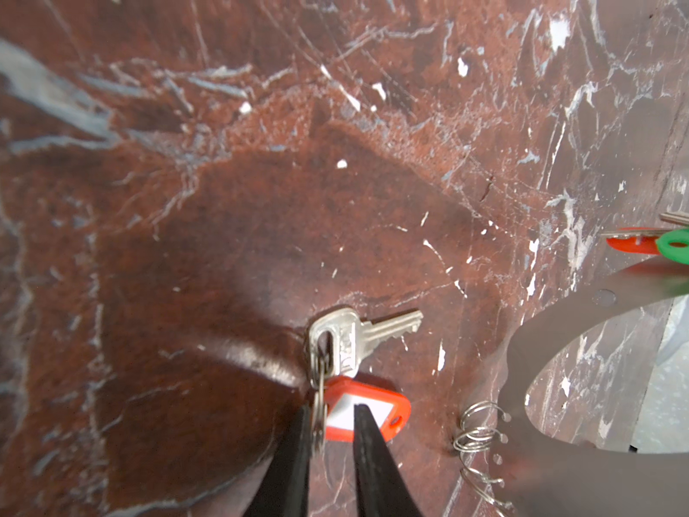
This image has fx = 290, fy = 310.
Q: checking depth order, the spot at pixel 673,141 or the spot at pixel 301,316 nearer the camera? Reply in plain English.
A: It's the spot at pixel 301,316.
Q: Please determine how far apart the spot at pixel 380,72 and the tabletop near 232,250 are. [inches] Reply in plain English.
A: Straight line: 2.7 inches.
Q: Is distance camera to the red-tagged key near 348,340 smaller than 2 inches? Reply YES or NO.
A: NO
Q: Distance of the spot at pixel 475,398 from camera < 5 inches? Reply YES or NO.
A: NO
